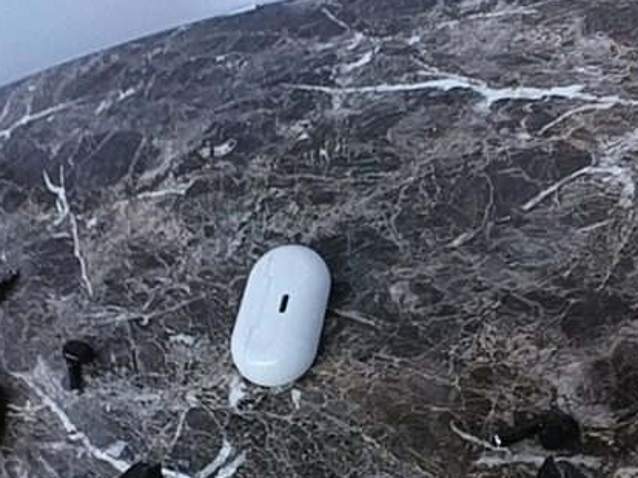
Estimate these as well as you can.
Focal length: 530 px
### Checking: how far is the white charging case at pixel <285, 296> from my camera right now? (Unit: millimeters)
226 mm

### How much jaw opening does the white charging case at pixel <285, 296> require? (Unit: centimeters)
3.8 cm

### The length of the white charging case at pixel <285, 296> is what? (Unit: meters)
0.065 m

